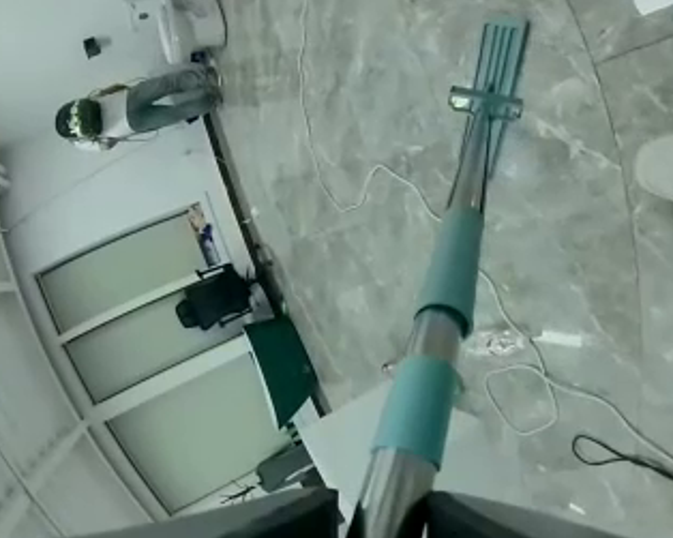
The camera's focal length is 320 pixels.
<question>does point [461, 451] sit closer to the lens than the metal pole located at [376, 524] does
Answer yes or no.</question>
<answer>No</answer>
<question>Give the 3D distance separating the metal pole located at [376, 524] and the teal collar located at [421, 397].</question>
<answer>It's about 4.5 centimeters.</answer>
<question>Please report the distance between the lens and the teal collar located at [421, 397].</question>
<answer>Roughly 10.0 centimeters from the viewpoint.</answer>
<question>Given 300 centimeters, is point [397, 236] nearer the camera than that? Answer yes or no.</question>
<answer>Yes</answer>
